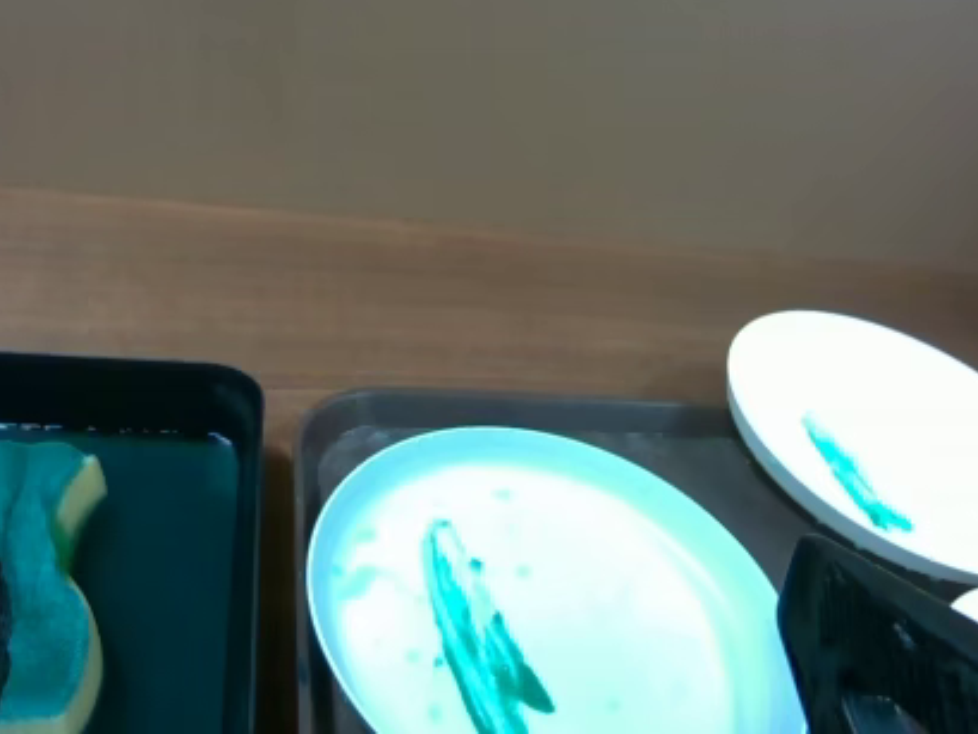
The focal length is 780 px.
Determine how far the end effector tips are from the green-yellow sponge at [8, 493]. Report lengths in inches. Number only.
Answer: 9.2
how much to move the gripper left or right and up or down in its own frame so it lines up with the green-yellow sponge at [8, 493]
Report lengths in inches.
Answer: left: 5.5 / down: 4.4
